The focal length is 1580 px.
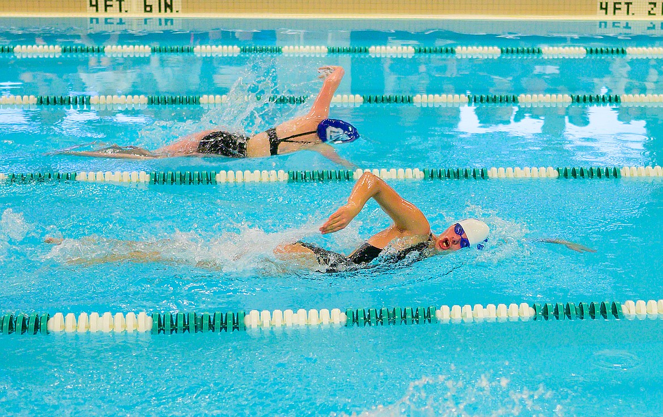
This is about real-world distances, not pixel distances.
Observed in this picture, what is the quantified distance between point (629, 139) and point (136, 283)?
5.43 metres

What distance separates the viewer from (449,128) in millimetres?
11703

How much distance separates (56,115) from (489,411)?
752cm

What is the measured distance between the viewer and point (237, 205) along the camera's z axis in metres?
8.72

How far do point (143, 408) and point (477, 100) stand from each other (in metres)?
8.37

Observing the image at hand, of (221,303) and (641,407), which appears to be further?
(221,303)

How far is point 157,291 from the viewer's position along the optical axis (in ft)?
21.5

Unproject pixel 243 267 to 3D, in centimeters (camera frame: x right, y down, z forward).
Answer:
(-37, 25, 675)

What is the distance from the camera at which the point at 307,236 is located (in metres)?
7.48

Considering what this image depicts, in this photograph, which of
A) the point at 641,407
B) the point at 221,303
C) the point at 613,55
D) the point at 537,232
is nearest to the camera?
the point at 641,407

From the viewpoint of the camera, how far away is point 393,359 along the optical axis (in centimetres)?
566

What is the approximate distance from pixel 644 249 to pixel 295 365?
2.60 metres

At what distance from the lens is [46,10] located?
20.9 metres

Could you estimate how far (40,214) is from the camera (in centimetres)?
822

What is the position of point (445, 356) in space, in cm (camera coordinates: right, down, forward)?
(41, 54, 574)

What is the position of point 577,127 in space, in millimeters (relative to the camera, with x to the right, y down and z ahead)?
(1829, -599, 11758)

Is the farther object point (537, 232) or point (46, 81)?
point (46, 81)

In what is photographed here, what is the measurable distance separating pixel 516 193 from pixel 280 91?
15.0ft

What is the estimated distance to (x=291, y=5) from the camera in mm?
21453

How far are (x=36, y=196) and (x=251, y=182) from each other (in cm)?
138

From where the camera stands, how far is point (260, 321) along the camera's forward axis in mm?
6035

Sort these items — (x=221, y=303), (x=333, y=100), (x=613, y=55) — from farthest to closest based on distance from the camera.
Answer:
1. (x=613, y=55)
2. (x=333, y=100)
3. (x=221, y=303)

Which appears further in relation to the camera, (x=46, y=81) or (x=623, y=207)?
(x=46, y=81)
